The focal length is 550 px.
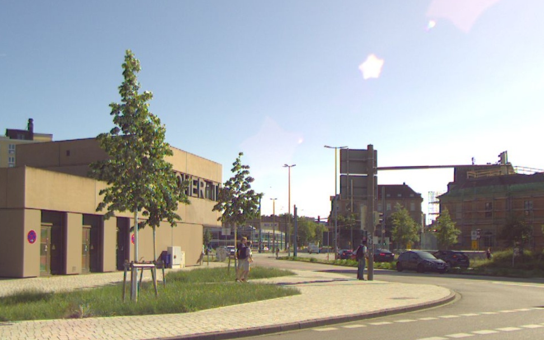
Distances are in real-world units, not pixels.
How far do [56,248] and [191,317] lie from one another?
16531 mm

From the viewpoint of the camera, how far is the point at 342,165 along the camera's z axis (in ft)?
89.6

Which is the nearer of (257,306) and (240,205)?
(257,306)

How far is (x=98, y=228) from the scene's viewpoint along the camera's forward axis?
1079 inches

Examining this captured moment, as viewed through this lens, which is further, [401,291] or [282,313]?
[401,291]

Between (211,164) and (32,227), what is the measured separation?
66.6ft

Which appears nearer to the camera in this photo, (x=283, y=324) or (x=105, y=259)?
(x=283, y=324)

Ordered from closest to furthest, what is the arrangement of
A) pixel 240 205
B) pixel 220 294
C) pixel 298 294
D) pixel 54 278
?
pixel 220 294 → pixel 298 294 → pixel 54 278 → pixel 240 205

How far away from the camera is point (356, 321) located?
34.3ft

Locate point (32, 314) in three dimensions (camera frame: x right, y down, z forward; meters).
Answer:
(-4.87, 2.81, 10.50)

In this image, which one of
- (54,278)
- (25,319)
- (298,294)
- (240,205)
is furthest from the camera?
(240,205)

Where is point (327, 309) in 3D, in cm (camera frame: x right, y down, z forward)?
(112, 277, 1144)

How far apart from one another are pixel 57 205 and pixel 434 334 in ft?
64.2

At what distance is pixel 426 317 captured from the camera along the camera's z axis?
11.2 m

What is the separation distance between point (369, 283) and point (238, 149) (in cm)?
971

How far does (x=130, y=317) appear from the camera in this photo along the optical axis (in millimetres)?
9868

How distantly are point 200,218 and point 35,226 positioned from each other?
57.4 ft

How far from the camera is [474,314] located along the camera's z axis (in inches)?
463

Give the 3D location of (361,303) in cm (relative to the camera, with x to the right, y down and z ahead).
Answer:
(198, 291, 1258)

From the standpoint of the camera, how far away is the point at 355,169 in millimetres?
27457

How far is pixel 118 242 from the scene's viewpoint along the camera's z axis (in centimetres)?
2976

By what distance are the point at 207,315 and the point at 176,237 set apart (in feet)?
84.2

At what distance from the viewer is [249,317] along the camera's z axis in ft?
33.0
